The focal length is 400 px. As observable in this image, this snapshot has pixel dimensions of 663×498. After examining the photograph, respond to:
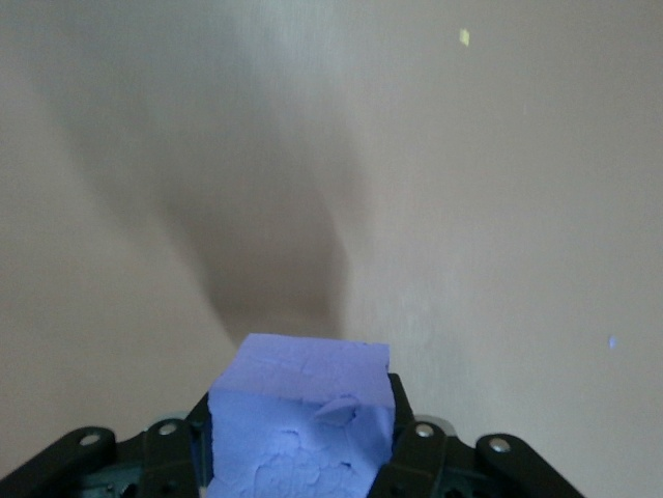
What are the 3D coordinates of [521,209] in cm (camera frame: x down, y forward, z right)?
(-2.5, 22.4, 10.5)

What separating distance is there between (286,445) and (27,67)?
0.220 meters

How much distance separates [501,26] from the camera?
0.664 feet

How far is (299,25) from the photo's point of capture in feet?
0.654

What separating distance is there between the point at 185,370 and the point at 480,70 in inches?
9.26

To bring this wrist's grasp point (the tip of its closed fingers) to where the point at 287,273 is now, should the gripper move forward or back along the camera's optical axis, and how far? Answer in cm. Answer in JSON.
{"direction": "forward", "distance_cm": 6.3}

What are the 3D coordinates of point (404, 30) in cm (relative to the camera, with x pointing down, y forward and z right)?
(-11.2, 20.1, 3.5)

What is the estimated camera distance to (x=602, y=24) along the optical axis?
20.3 cm

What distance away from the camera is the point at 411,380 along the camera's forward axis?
245 mm

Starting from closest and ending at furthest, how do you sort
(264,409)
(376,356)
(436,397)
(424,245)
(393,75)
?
(264,409) < (376,356) < (393,75) < (424,245) < (436,397)

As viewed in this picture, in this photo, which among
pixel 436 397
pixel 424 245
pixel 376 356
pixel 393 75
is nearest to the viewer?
pixel 376 356

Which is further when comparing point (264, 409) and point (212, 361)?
point (212, 361)

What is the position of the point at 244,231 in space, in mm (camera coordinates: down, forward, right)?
(-12, 222, -49)

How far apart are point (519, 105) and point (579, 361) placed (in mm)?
158

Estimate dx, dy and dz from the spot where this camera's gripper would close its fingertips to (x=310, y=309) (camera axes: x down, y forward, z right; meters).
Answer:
(-0.030, 0.069, -0.004)

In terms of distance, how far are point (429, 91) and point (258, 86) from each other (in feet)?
0.290

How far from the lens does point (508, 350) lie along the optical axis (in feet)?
0.796

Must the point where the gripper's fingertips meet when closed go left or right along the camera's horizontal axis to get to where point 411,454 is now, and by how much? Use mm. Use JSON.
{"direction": "right", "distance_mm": 30}

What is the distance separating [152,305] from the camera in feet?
0.753

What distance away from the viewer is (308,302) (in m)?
0.232

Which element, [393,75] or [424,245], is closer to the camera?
[393,75]

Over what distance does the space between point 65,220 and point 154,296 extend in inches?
2.45

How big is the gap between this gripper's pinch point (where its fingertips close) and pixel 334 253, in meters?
0.088

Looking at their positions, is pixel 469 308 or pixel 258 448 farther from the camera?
pixel 469 308

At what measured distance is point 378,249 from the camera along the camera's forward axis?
0.226m

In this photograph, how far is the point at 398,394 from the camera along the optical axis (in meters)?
0.138

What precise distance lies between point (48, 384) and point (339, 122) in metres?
0.230
